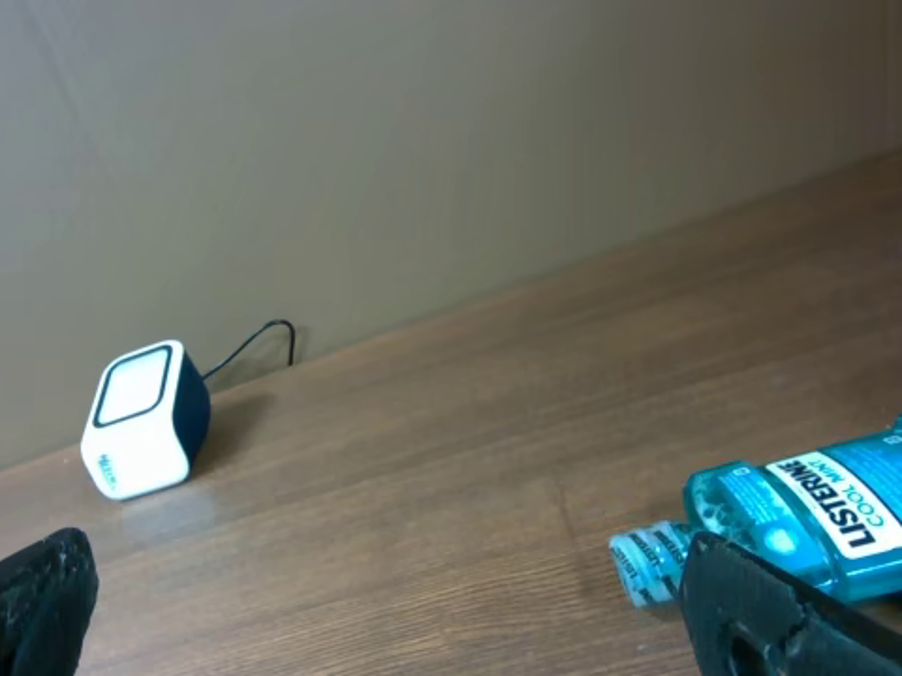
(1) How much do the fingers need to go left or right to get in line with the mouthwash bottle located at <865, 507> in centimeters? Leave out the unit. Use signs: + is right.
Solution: 18.4
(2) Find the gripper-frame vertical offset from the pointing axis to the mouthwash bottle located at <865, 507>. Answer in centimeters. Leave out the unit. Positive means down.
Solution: 8.6
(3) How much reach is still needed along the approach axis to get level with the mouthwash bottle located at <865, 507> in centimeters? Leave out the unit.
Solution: 11.5
